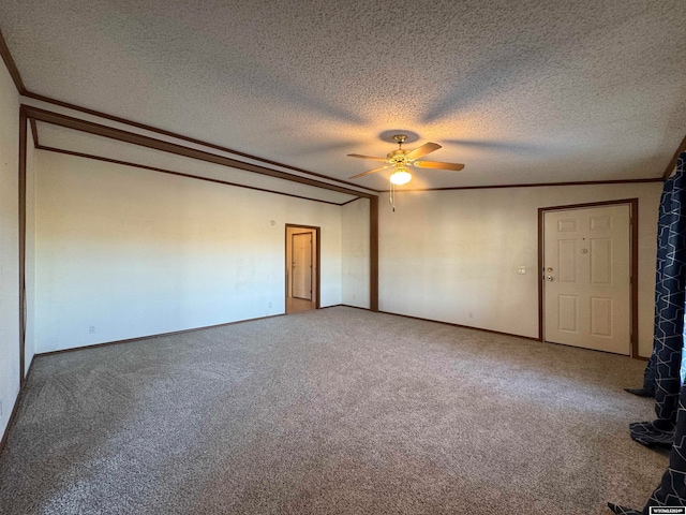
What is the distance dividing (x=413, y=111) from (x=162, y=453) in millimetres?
3178

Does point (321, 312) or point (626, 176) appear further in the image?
point (321, 312)

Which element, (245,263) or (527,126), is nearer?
(527,126)

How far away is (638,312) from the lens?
3787 millimetres

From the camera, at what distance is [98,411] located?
8.05ft

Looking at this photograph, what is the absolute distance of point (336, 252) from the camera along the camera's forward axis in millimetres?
7492

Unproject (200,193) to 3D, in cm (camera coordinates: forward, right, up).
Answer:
(507, -248, 112)

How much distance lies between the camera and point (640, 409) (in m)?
2.57

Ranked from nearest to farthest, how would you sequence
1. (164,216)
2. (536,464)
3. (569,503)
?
(569,503)
(536,464)
(164,216)

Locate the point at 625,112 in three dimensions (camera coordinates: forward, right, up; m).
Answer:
(2.26, 2.20, 1.13)

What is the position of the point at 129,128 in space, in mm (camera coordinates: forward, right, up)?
(2895, -2136, 1290)

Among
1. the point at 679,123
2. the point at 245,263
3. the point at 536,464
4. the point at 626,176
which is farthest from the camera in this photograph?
the point at 245,263

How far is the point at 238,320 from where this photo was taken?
18.4 feet

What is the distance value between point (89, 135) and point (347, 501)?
170 inches

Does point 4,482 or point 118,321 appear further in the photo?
point 118,321

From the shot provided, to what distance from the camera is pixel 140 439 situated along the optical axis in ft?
6.88

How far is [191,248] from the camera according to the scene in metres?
4.97

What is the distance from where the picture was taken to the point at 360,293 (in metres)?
7.11

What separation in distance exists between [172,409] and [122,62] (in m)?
2.67

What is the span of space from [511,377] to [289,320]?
395 cm

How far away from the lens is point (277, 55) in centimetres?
182

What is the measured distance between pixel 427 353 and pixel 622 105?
3193 millimetres

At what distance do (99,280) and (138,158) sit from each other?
1.82m
